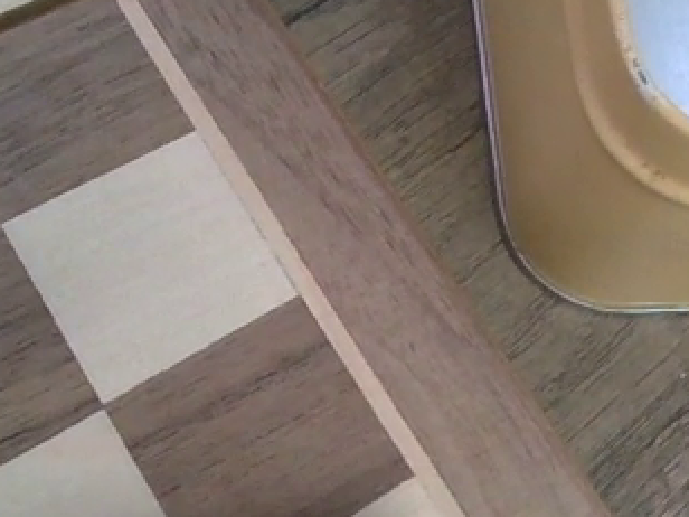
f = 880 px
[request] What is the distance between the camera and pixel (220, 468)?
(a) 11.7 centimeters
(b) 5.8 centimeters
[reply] a
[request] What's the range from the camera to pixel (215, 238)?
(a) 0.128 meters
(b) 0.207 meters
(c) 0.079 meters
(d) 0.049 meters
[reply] a
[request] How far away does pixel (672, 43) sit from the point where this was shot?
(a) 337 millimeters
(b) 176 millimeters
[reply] b
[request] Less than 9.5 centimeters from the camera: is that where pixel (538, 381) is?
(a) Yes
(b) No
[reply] b
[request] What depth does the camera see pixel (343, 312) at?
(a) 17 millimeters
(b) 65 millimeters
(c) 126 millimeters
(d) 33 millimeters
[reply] c
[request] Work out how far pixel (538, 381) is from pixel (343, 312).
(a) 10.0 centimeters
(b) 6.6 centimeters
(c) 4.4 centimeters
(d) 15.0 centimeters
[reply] c
